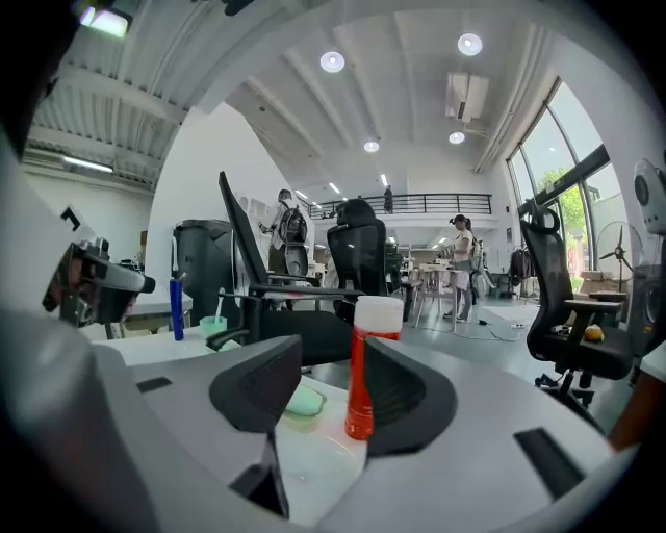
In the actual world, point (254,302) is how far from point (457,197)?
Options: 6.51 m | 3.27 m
6.51 m

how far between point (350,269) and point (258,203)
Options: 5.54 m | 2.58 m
2.58 m

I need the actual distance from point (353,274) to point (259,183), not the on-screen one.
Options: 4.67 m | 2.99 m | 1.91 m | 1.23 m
2.99 m

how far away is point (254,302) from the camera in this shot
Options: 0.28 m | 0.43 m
0.28 m

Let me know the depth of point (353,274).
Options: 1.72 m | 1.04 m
1.04 m

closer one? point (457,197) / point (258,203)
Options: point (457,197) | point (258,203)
point (258,203)

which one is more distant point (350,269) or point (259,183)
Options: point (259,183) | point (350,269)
point (259,183)

